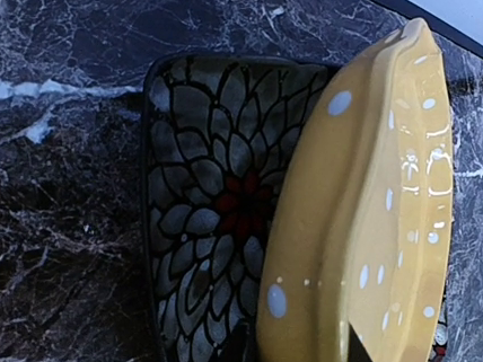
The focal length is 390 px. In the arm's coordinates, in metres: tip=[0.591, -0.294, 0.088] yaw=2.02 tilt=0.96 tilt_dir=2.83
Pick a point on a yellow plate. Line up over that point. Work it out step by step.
Yellow plate: pixel (341, 266)
Going straight down, the gripper lands at: (198, 302)
Error right in the image ≈ -0.017 m, after correcting for the viewing angle (in raw pixels, the point is right of the landing spot)
Error up in the image ≈ 0.023 m
Image right, in the arm's axes = (cos(yaw), sin(yaw)) = (cos(2.02), sin(2.02)) = (-0.434, 0.901)
Image up, in the arm's axes = (-sin(yaw), cos(yaw)) = (-0.901, -0.434)
Move = error right · image right + error up · image up = -0.017 · (-0.434, 0.901) + 0.023 · (-0.901, -0.434) = (-0.013, -0.025) m
Target = tip + move = (0.591, -0.294) + (-0.013, -0.025) = (0.578, -0.319) m
Length of the move = √((-0.013)² + (-0.025)²) = 0.028 m
Lined up already (within 0.02 m)? 0.028 ≥ 0.02, so no
